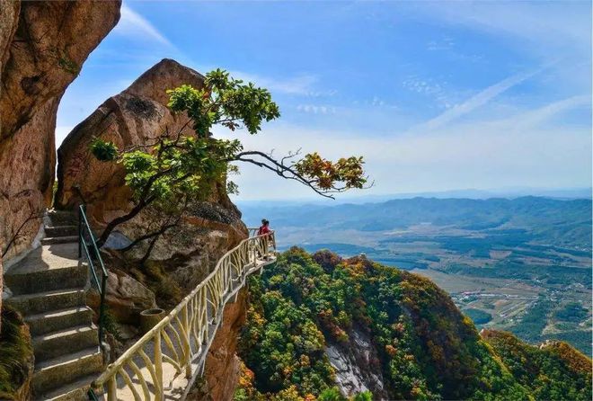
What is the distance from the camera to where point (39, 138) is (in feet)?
36.8

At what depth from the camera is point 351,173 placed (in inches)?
394

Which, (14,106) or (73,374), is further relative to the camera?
(14,106)

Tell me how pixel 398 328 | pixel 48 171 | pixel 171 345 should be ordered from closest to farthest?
pixel 171 345 < pixel 48 171 < pixel 398 328

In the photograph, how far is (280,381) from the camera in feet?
111

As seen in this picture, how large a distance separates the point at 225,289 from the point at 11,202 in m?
6.06

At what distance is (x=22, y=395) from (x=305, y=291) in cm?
4306

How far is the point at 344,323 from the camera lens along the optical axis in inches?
1821

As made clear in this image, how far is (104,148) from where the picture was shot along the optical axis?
10.0m

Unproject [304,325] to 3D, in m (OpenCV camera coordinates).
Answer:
(0.82, 13.39, 41.12)

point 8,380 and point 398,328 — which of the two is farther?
point 398,328

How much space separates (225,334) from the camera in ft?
48.1

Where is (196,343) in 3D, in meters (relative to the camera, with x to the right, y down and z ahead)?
(-1.95, 2.79, 7.50)

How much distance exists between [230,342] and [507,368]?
45537mm

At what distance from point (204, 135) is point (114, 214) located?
6.98 metres

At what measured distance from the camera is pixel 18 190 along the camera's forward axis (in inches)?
378

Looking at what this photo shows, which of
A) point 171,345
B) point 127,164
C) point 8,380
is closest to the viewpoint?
point 8,380

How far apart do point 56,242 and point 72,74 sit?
4.65 meters

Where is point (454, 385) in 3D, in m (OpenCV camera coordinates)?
(18.05, 21.13, 44.06)

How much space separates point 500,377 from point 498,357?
3953mm

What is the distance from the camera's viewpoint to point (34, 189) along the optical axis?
10812 mm

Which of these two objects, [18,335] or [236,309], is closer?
[18,335]

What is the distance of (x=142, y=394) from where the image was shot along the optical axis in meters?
6.76
